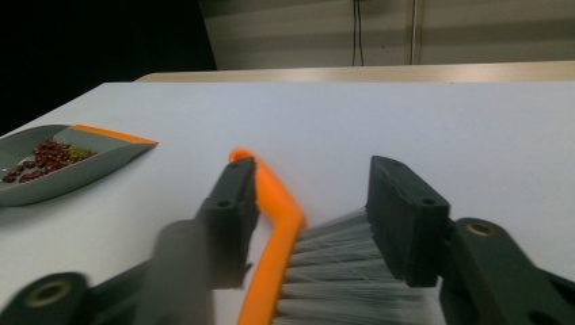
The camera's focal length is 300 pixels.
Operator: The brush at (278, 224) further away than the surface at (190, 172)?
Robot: No
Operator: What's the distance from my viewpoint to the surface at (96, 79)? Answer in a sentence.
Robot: Relative to the camera, the surface at (96, 79) sits at a depth of 886 mm.
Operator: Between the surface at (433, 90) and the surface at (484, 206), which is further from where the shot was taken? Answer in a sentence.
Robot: Comparing the surface at (433, 90) and the surface at (484, 206), the more distant object is the surface at (433, 90).
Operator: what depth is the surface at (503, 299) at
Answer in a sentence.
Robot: From the viewpoint of this photo, the surface at (503, 299) is 48 mm away.
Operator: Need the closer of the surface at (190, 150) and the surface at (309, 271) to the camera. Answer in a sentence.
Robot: Of the two, the surface at (190, 150) and the surface at (309, 271), the one nearest the camera is the surface at (309, 271).
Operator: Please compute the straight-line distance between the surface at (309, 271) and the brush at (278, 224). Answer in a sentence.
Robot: Taking depth into account, the surface at (309, 271) and the brush at (278, 224) are 38 mm apart.
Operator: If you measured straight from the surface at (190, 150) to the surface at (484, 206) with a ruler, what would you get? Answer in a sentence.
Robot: The real-world distance between the surface at (190, 150) and the surface at (484, 206) is approximately 249 mm.
